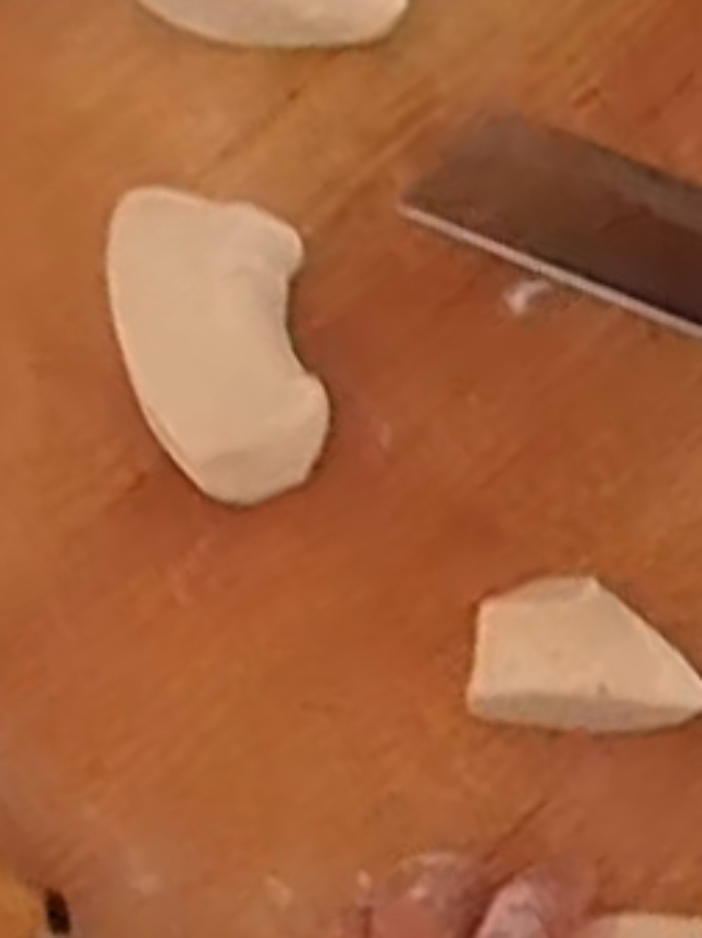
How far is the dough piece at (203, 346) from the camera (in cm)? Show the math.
Edges: (192, 192), (245, 506)
Physical span ~ 8.8 cm
Span in the image = sqrt((245 - 192)**2 + (506 - 192)**2) = 318 px
Focal length ~ 1800 px
Depth = focal length * physical span / span in the image = 1800 * 8.8 / 318 = 49.8 cm
